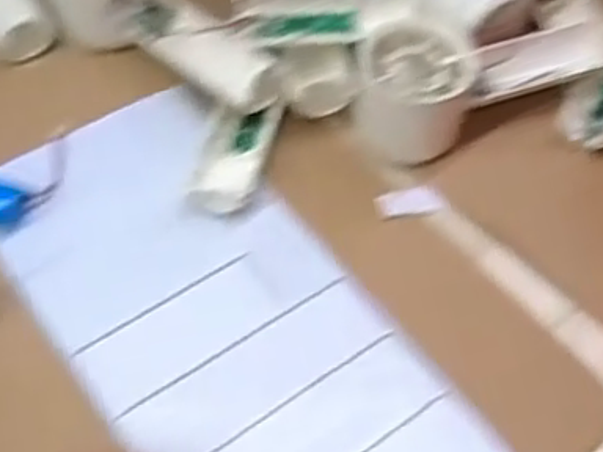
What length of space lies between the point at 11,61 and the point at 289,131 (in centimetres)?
15.7

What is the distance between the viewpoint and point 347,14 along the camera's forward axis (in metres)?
0.514

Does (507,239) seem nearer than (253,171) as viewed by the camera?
No

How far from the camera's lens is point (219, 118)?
498 millimetres

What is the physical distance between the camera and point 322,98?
48.7 cm

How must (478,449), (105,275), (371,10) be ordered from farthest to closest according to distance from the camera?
(371,10) → (105,275) → (478,449)

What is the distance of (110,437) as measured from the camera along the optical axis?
1.322ft

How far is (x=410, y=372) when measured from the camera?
16.72 inches

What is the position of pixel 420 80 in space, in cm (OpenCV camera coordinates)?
(5.9, -7.3, 48.0)

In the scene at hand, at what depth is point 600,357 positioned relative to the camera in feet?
1.458

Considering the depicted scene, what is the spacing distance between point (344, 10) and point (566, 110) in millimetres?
130

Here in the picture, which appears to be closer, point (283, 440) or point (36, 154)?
point (283, 440)

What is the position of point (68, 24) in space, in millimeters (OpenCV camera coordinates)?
(-125, -108, 518)

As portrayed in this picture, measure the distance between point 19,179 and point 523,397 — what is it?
259 mm

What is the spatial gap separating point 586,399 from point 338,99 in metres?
0.189

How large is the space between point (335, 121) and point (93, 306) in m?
0.158

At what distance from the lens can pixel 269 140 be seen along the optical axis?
0.480m

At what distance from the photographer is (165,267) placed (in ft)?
1.495

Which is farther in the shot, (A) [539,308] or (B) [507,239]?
(B) [507,239]

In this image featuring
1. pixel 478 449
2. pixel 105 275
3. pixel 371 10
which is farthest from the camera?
pixel 371 10

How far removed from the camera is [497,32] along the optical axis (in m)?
0.516

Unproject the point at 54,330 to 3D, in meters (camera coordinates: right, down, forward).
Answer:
(-0.109, 0.046, 0.431)

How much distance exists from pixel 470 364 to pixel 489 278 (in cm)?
4.8
